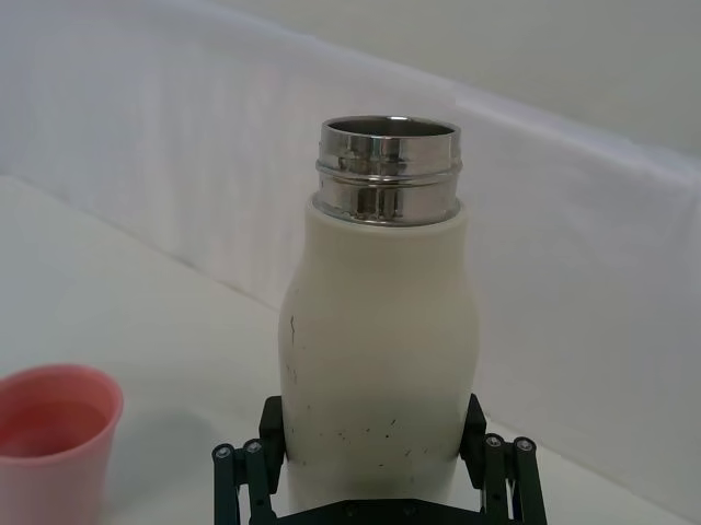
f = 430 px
Report the depth value at the spot at 432,83. Report lengths in cm. Answer in JSON.
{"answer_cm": 37.9}

Estimate the distance between the camera and the spot at 504,354. Report lengths in cm. Answer in JSON.
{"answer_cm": 42.6}

Say which is nearer to the lens: the spot at 262,80 or the spot at 122,483. Answer in JSON.
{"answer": "spot at 122,483"}

Which lies at a shorter distance from the camera: the spot at 135,481 or the spot at 482,284? Answer in JSON.
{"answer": "spot at 135,481"}

For this image, is the spot at 267,358 less than 70 cm away from the camera? Answer in JSON.
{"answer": true}

